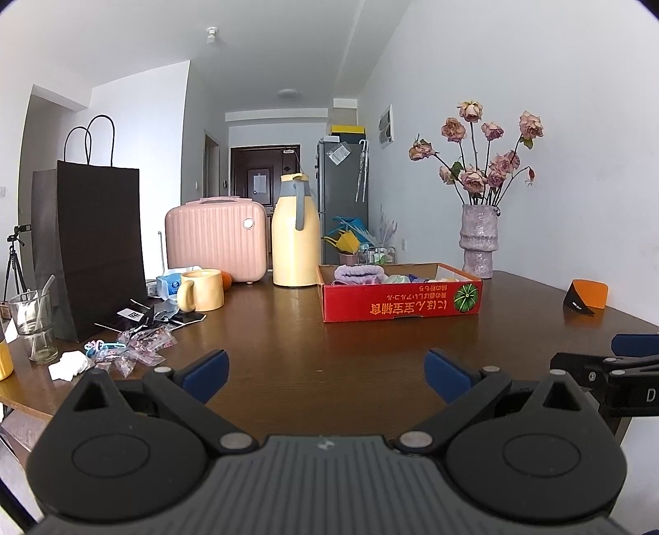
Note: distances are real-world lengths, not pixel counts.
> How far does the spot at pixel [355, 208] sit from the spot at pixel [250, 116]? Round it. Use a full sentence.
Taking depth into account, the spot at pixel [250, 116] and the spot at pixel [355, 208] are 2.58 meters apart.
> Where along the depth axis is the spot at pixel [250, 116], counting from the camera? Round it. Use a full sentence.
Measured from the camera, the spot at pixel [250, 116] is 4.42 meters away.
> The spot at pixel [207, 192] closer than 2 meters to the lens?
No
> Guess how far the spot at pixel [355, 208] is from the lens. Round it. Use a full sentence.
The spot at pixel [355, 208] is at a depth of 3.48 meters.
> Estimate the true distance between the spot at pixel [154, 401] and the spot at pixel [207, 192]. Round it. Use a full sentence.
The spot at pixel [154, 401] and the spot at pixel [207, 192] are 4.50 meters apart.
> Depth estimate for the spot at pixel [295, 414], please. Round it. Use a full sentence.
The spot at pixel [295, 414] is at a depth of 0.29 meters.
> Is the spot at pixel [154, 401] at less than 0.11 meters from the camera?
Yes
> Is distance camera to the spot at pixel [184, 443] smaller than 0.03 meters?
No
